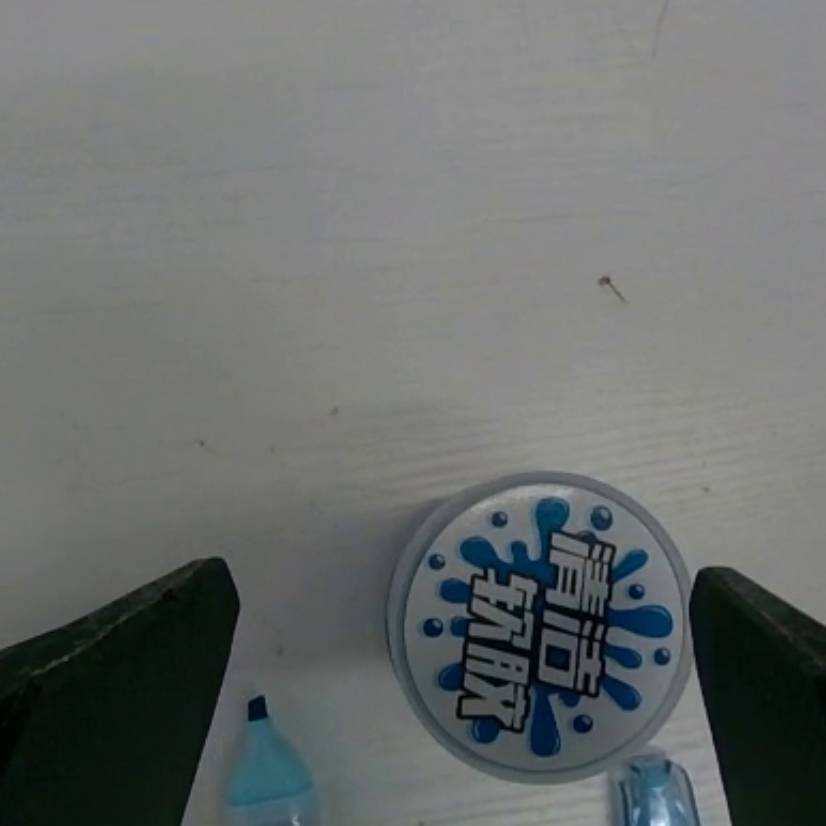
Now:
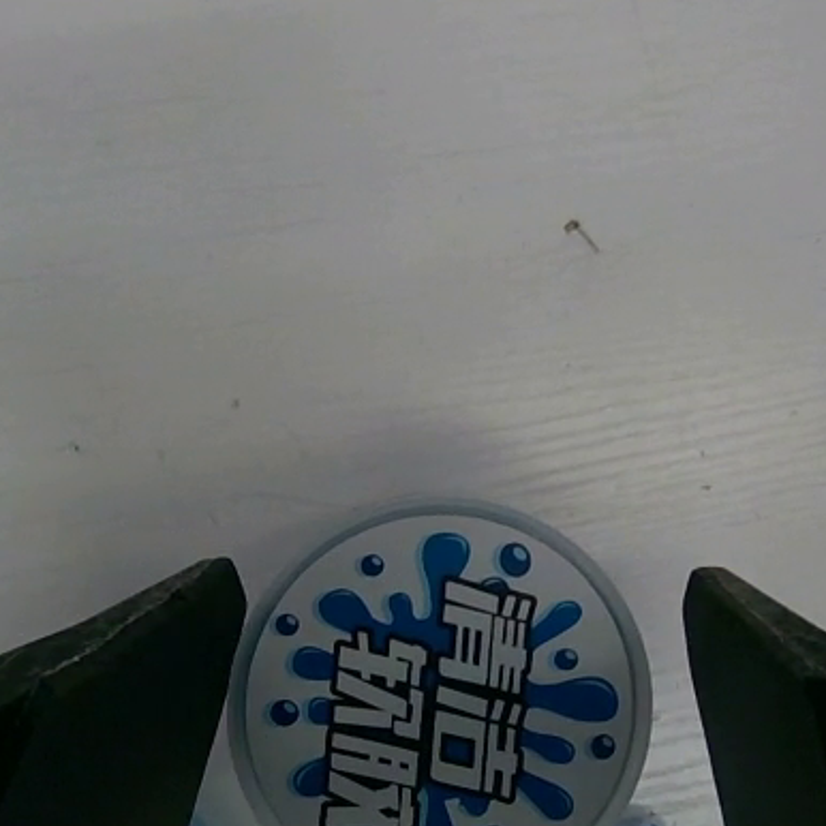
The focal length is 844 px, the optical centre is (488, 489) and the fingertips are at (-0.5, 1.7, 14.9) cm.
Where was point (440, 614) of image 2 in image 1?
[547, 557]
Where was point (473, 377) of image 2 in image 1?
[526, 397]
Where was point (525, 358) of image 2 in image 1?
[567, 383]
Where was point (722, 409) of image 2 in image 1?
[719, 429]
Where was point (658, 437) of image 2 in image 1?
[669, 449]
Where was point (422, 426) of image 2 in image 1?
[486, 433]
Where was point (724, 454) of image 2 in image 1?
[720, 464]
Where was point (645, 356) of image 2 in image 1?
[660, 385]
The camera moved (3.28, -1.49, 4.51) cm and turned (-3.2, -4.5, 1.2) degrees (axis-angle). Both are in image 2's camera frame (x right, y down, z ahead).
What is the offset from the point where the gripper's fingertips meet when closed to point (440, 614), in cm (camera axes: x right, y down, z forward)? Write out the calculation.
In image 1: (547, 557)
Lens distortion: small
Corrected for the turn = (547, 557) rotated by (3.2, 4.5, -1.2) degrees = (615, 508)
Disparity in x = 615 - 440 = 175 px
Pixels from centre = 615 - 488 = 127 px
Depth = (focal length * move right - pixels from centre * move ahead) / disparity = (844 * 3.28 - 127 * 4.51) / 175 = (2768.32 - 572.77) / 175 = 2195.55 / 175 = 12.5 cm
Right of the camera = (x - centre x) * depth / focal length = (440 - 488) * 12.5 / 844 = -0.7 cm
Down from the camera = (y - centre y) * depth / focal length = (614 - 489) * 12.5 / 844 = 1.9 cm
Offset = (right, down, depth) - fingertips = (-0.7, 1.9, 12.5) - (-0.5, 1.7, 14.9) = (-0.2, 0.2, -2.4) cm
Would closing now pinch that exact spot? maybe
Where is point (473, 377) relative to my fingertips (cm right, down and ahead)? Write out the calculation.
In image 1: (526, 397)
Lens distortion: small
Corrected for the turn = (526, 397) rotated by (3.2, 4.5, -1.2) degrees = (591, 347)
Disparity in x = 591 - 473 = 118 px
Pixels from centre = 591 - 488 = 103 px
Depth = (focal length * move right - pixels from centre * move ahead) / disparity = (844 * 3.28 - 103 * 4.51) / 118 = (2768.32 - 464.53) / 118 = 2303.79 / 118 = 19.5 cm
Right of the camera = (x - centre x) * depth / focal length = (473 - 488) * 19.5 / 844 = -0.3 cm
Down from the camera = (y - centre y) * depth / focal length = (377 - 489) * 19.5 / 844 = -2.6 cm
Offset = (right, down, depth) - fingertips = (-0.3, -2.6, 19.5) - (-0.5, 1.7, 14.9) = (0.2, -4.3, 4.6) cm
Would closing now pinch that exact spot? no
